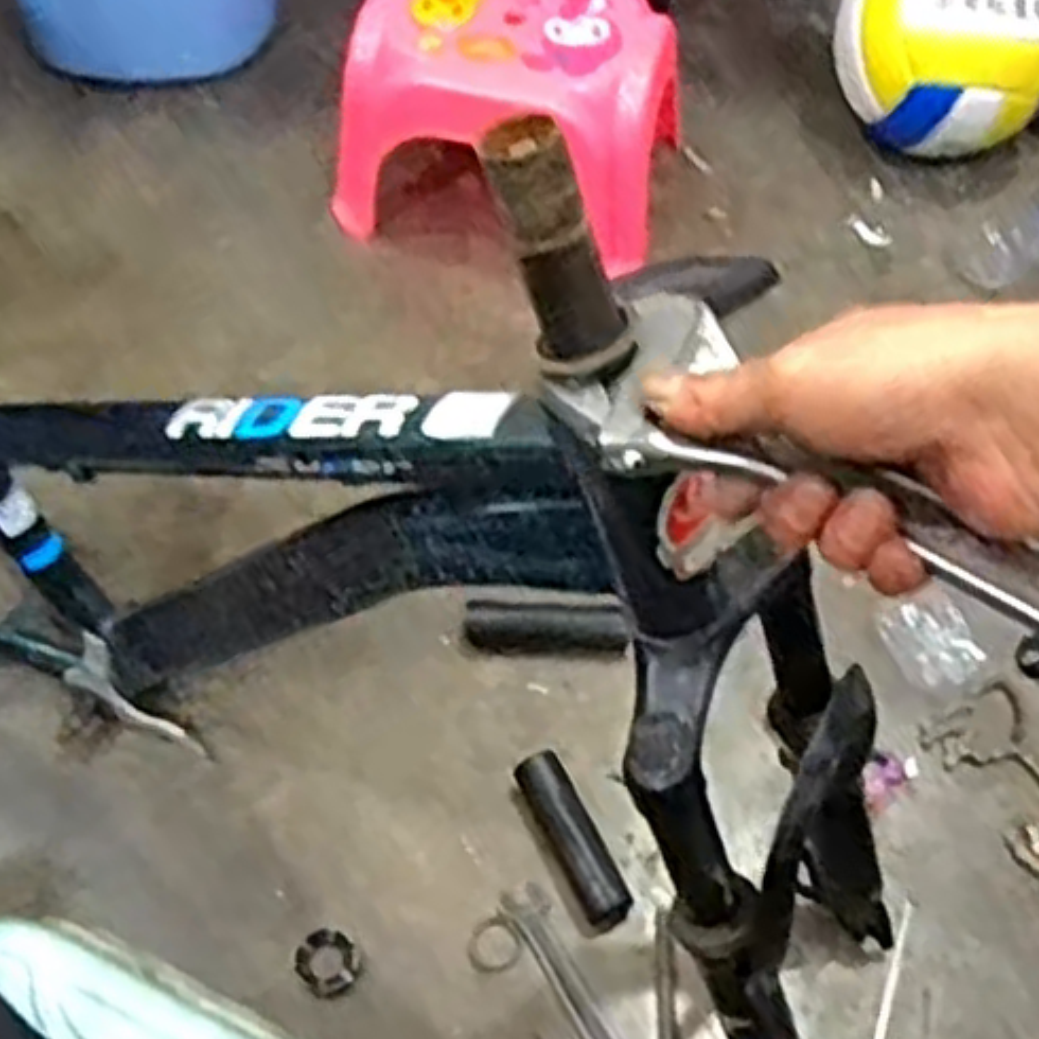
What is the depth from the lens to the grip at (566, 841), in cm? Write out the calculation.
Edges: (525, 757), (617, 926)
Physical size across the line of sight ≈ 12.6 cm
Apparent size = √((617 - 525)² + (926 - 757)²) = 192 px
Focal length ≈ 1340 px
Depth = focal length · physical size / apparent size = 1340 · 12.6 / 192 = 87.9 cm
